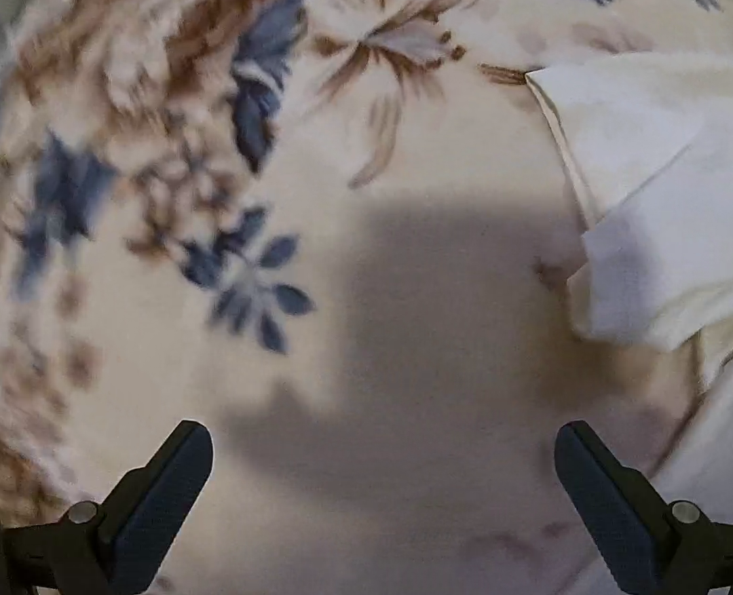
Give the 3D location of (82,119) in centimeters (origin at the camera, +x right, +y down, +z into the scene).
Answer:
(-19.6, -12.2, 21.6)

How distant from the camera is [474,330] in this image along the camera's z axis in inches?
6.90

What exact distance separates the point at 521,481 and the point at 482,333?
0.231 ft

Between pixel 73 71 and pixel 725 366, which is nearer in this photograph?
pixel 725 366

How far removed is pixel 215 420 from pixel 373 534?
9.0 centimetres

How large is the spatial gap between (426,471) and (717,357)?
0.527ft

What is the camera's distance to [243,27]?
0.693ft

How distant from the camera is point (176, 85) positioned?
209 millimetres

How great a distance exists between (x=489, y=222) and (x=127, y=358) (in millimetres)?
191

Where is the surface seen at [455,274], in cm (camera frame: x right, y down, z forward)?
(3.9, -1.0, 17.8)

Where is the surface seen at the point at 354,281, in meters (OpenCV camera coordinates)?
(-0.005, -0.007, 0.182)

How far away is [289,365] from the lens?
18.0cm

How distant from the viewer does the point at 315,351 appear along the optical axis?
18.0cm

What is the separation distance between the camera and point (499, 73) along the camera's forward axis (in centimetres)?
19.0

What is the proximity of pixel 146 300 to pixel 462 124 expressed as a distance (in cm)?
18.1

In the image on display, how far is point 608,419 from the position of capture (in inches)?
6.35

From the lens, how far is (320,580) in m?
0.166

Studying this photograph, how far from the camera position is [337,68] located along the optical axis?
199mm

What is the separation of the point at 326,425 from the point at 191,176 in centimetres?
14.3
